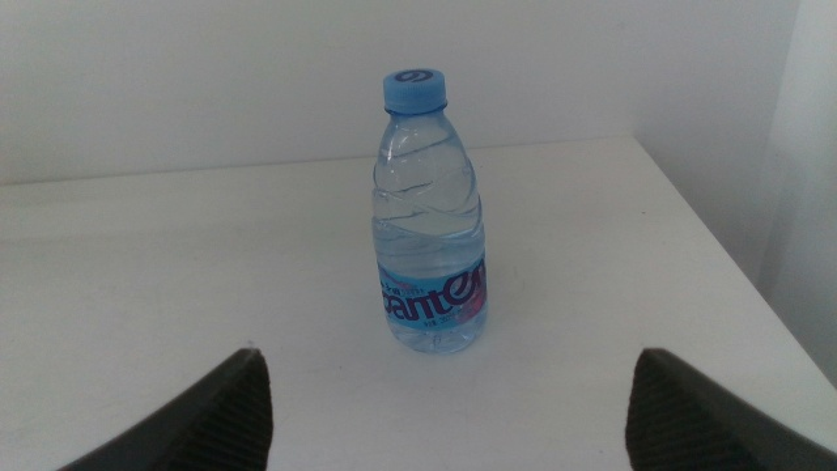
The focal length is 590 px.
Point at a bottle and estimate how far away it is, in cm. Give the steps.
Position in the image: (428, 234)
Edge pixels: (412, 69), (439, 352)
Size in the image = √((439 - 412)² + (352 - 69)²) = 284 px
Physical size ≈ 16.6 cm
Distance from the camera = focal length · physical size / size in the image = 590 · 16.6 / 284 = 34.5 cm
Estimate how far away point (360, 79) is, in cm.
60.0
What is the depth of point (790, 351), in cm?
34.4
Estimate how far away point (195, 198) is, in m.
0.581
